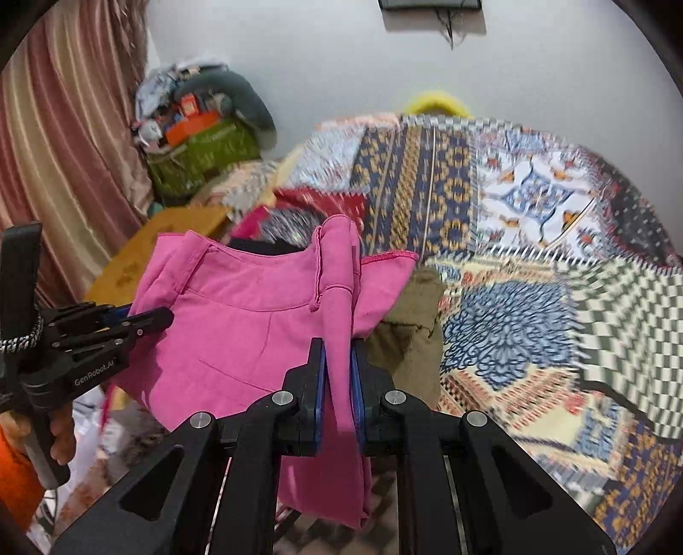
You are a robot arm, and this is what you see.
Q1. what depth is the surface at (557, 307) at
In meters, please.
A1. about 0.153 meters

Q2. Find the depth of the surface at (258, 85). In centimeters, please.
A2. about 107.8 centimeters

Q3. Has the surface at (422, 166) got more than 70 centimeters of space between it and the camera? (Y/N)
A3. N

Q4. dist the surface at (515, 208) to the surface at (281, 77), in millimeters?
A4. about 1293 millimeters

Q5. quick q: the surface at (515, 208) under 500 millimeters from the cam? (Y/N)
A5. Y

